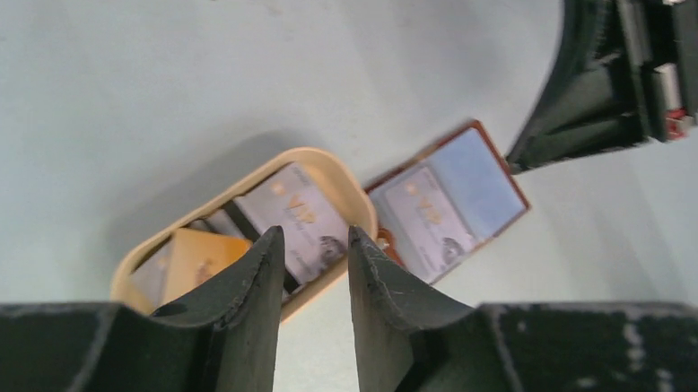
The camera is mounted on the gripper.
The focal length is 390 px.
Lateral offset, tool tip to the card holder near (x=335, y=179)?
0.015 m to the right
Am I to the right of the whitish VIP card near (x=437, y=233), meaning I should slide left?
no
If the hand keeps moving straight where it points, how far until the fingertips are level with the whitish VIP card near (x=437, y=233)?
0.106 m
